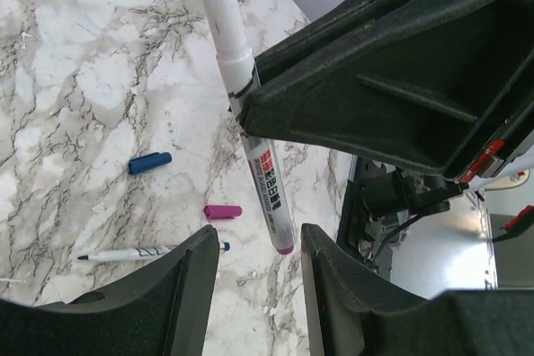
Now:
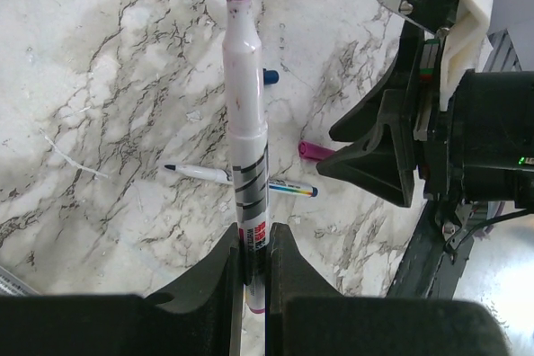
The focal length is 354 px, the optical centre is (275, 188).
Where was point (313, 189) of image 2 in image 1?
[225, 244]
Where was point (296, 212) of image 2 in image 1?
hidden
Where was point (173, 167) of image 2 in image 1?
[87, 257]
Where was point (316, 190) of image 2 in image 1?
[228, 244]
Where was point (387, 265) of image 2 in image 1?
hidden
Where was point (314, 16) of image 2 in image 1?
[195, 99]
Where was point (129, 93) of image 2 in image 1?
[31, 202]
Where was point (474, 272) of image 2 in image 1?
[400, 279]
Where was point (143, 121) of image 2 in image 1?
[50, 224]
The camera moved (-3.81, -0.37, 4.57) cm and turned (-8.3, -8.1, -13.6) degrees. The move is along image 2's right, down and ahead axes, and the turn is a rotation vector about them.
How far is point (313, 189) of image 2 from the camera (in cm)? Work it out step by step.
Same point in image 1: (225, 244)
Lens distortion: small
Without the rotation = (225, 244) rotated by (8.3, 8.1, 13.6) degrees = (270, 185)
Disparity in x = 270 - 313 = -43 px
Pixels from centre = 270 - 275 = -5 px
Depth = (focal length × move right - pixels from centre × move ahead) / disparity = (354 × (-3.81) - (-5) × 4.57) / (-43) = (-1348.74 - (-22.85)) / (-43) = -1325.89 / (-43) = 30.8 cm
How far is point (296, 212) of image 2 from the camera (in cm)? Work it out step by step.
Same point in image 1: hidden, so can't triangulate
Depth ≈ 30.4 cm
